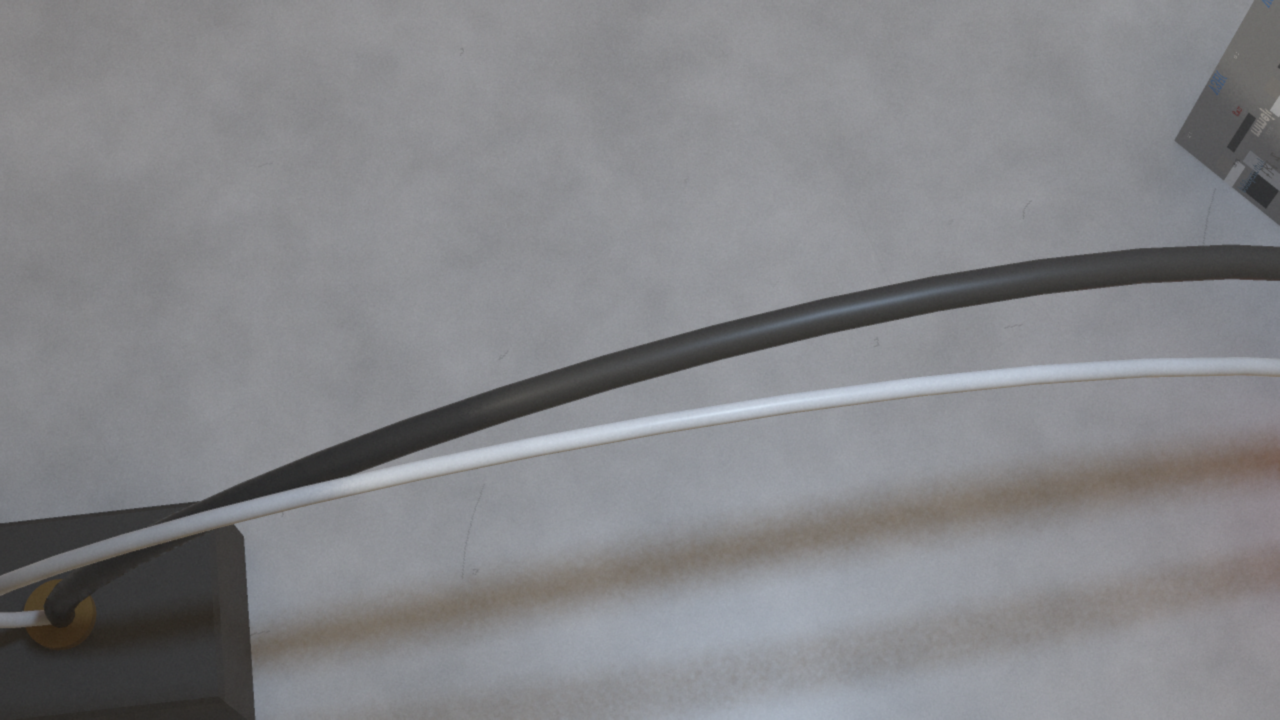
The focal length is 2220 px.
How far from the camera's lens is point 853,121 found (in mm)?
874

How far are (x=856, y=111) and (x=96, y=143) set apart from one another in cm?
29.9

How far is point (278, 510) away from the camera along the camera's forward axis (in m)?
0.566

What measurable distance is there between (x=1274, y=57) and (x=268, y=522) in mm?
399

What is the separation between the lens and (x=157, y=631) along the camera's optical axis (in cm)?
75.4

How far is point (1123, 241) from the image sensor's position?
0.858m

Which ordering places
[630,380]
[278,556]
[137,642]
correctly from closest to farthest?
[630,380], [137,642], [278,556]

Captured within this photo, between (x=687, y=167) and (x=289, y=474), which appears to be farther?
(x=687, y=167)

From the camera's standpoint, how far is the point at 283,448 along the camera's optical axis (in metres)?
0.837

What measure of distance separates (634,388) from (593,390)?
255 mm

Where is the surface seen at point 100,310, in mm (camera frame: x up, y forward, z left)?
(19, 854, 207)

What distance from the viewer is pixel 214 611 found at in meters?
0.756

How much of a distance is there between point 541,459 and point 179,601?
150 millimetres

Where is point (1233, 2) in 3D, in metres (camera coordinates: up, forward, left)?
(0.143, 0.888, -0.237)

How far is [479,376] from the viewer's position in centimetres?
84.5

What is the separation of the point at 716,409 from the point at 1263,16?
310 millimetres

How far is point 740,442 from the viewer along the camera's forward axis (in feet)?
2.744

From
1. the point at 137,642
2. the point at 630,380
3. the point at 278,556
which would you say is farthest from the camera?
the point at 278,556

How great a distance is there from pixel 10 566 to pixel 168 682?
0.227ft

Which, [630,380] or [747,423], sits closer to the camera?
[630,380]

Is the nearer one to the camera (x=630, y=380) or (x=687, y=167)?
(x=630, y=380)

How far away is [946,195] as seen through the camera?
865mm

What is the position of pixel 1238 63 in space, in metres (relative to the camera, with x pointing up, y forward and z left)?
(0.105, 0.791, -0.213)
